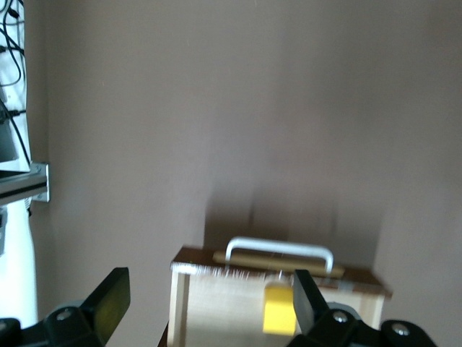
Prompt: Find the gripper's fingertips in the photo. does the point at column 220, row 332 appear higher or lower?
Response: lower

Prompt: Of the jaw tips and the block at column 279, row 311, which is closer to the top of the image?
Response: the jaw tips

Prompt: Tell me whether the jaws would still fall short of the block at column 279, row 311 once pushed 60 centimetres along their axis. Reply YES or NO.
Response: NO

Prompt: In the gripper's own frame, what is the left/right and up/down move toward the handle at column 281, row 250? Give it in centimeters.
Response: 9.7 right / 10.7 down

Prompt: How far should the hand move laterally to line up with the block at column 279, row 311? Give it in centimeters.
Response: 8.7 right

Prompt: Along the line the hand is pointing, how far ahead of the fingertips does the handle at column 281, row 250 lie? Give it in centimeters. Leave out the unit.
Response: 30.7

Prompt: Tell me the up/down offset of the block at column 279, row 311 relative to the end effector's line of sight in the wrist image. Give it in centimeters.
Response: 18.8 down

